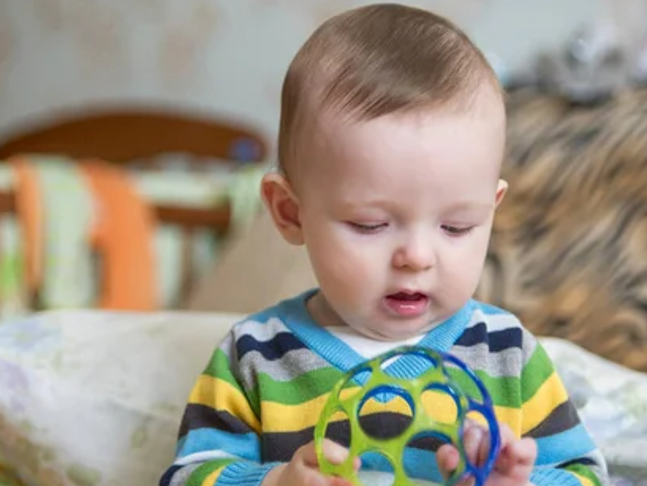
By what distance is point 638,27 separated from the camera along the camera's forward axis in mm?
2147

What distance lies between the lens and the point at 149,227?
6.97ft

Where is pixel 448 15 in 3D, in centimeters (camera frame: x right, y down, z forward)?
(28, -51, 236)

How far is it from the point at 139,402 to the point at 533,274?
0.60 metres

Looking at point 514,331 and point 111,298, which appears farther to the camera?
point 111,298

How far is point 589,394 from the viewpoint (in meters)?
0.89

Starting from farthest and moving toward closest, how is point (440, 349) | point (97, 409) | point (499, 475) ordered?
point (97, 409), point (440, 349), point (499, 475)

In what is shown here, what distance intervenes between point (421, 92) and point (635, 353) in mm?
631

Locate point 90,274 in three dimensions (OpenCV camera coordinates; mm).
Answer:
(-469, 64, 2090)

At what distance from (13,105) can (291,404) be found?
2.44 meters

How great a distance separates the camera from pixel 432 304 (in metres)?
0.70

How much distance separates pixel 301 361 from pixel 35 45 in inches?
94.4

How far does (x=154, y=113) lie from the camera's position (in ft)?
8.71

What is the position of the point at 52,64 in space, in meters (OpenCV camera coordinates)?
(-0.75, -0.50, 2.88)

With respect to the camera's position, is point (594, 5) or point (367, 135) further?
point (594, 5)

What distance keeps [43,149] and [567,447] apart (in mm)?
2235

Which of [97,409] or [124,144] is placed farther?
[124,144]

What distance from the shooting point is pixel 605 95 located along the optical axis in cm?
142

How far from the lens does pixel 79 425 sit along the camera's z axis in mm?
936

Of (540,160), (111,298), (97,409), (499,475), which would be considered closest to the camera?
(499,475)

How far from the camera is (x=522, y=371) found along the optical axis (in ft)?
2.39

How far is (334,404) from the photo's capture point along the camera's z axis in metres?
0.59

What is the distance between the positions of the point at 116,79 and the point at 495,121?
2241 millimetres
